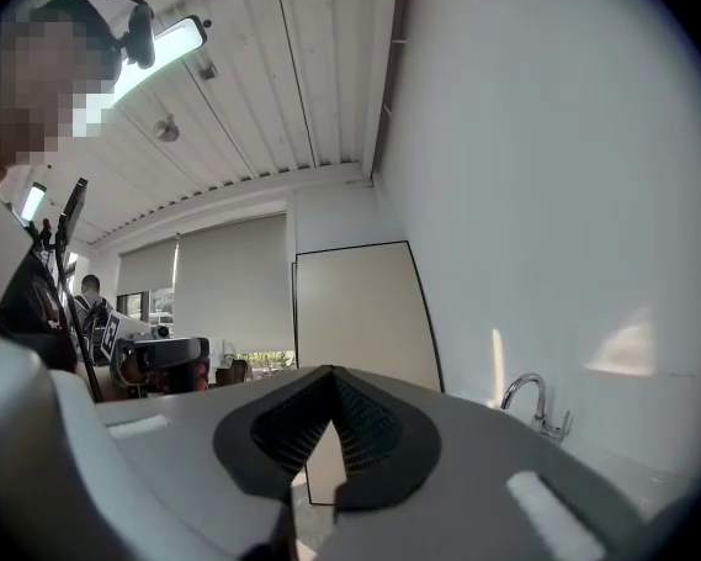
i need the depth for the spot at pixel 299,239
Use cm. 189.7
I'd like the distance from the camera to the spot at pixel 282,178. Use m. 1.926
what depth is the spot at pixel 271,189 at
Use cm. 191.4
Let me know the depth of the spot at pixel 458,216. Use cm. 79.9
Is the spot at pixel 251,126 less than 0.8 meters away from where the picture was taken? Nope
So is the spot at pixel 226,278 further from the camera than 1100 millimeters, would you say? Yep
